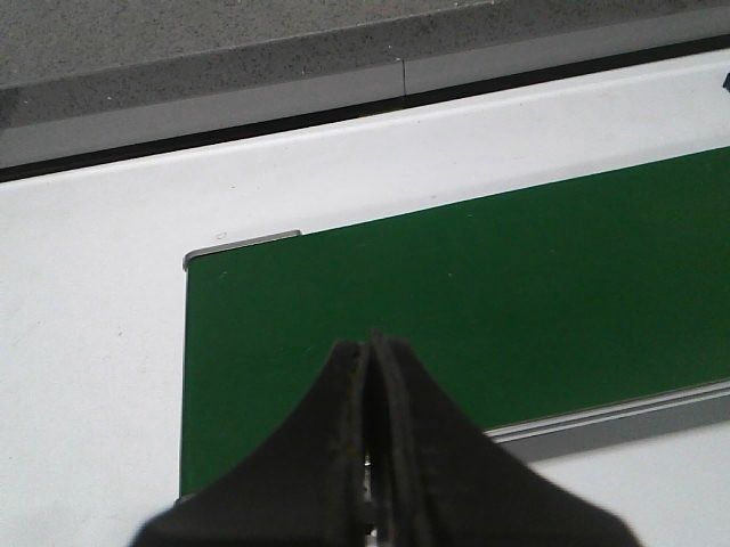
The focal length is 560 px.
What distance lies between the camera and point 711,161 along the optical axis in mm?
371

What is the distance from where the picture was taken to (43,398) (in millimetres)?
399

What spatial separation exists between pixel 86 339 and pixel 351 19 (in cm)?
32.7

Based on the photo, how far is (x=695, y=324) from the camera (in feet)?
1.002

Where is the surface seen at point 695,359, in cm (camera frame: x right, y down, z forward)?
(17.0, 5.6, 29.4)

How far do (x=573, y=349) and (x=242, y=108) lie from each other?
363 millimetres

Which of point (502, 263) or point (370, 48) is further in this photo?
point (370, 48)

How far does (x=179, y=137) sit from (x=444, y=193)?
0.261m

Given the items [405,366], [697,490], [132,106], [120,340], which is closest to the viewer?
[405,366]

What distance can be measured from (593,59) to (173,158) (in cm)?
41.2

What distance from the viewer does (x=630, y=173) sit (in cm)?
37.2

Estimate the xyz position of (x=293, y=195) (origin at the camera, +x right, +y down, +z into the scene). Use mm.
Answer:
(-63, -48, 490)

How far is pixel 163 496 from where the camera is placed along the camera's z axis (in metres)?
0.350

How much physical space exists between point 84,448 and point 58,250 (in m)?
0.185

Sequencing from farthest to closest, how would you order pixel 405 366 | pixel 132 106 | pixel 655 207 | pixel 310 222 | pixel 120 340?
1. pixel 132 106
2. pixel 310 222
3. pixel 120 340
4. pixel 655 207
5. pixel 405 366

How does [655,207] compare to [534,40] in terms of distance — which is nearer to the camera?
[655,207]

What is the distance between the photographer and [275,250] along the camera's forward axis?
0.368 meters

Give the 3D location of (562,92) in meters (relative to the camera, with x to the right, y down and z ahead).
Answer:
(0.184, -0.147, 0.528)

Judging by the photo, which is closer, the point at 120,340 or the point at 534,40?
the point at 120,340

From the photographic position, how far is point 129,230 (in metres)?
0.486

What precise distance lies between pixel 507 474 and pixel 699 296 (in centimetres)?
30.2

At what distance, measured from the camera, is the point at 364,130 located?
1.740 feet

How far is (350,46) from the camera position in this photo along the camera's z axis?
18.86 inches
